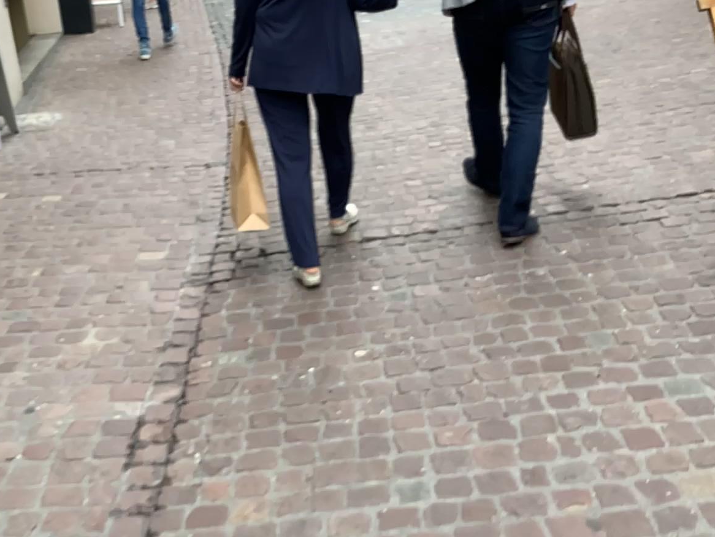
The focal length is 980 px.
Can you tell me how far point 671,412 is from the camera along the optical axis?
101 inches

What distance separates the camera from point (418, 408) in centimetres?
274

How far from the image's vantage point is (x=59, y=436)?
2794 mm

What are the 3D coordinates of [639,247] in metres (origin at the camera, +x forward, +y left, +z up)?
(3.58, -1.01, 0.08)

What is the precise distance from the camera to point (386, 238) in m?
4.01

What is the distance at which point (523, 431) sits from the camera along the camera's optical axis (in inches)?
101

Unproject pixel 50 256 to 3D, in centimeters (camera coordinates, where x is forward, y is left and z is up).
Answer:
(416, 132, 5)

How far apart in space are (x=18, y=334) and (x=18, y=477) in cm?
94

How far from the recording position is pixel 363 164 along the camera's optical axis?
16.2ft

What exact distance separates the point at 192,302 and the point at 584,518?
1.85m

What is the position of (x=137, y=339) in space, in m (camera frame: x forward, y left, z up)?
(3.37, 0.76, -0.24)

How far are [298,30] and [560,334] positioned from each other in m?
1.39

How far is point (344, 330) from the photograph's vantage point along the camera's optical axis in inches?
129

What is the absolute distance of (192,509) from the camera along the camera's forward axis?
2421 mm

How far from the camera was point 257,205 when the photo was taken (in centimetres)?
441

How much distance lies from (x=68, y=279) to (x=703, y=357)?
7.90 ft
